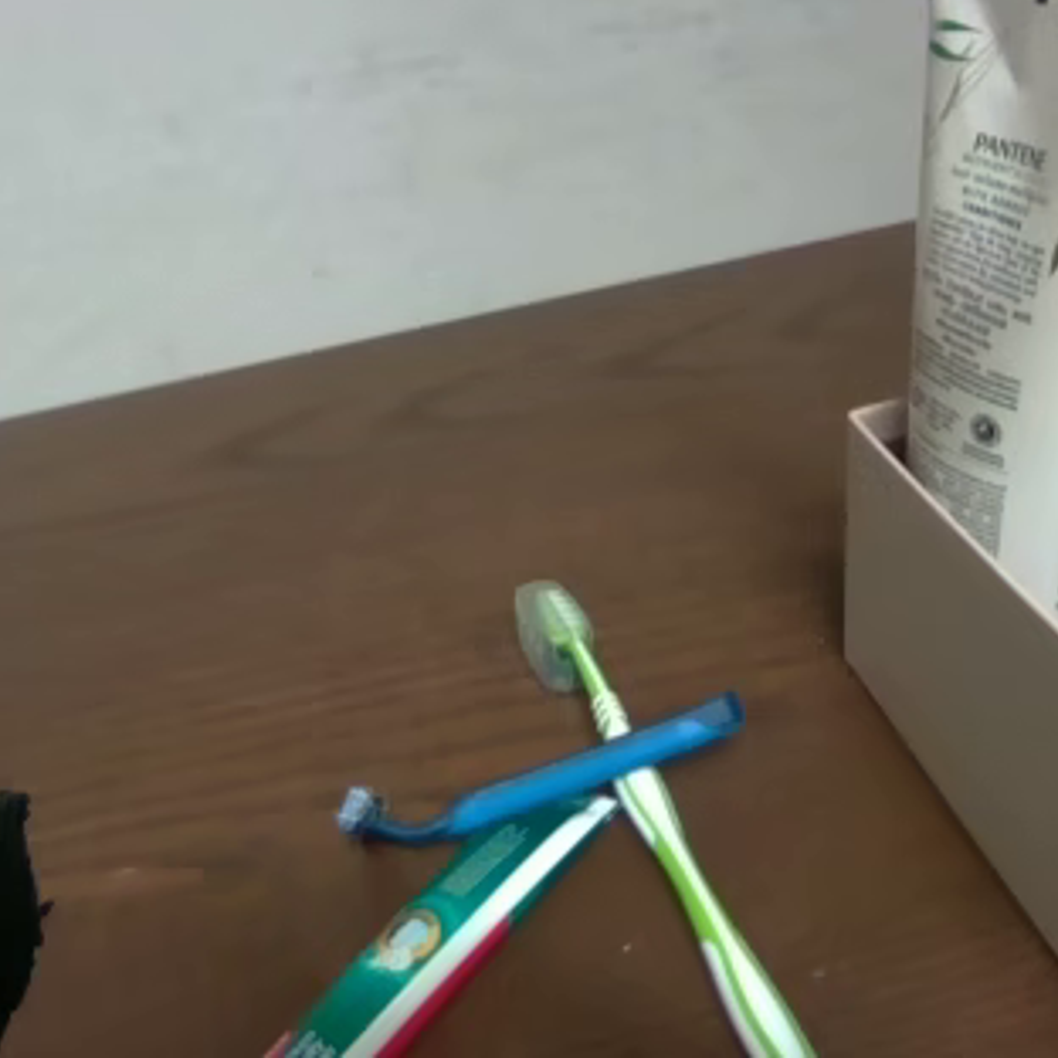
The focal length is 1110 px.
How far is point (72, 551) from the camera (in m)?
0.48
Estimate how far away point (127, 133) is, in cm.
54.9
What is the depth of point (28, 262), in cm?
56.8
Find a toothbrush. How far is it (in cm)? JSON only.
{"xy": [676, 737], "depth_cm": 31.5}
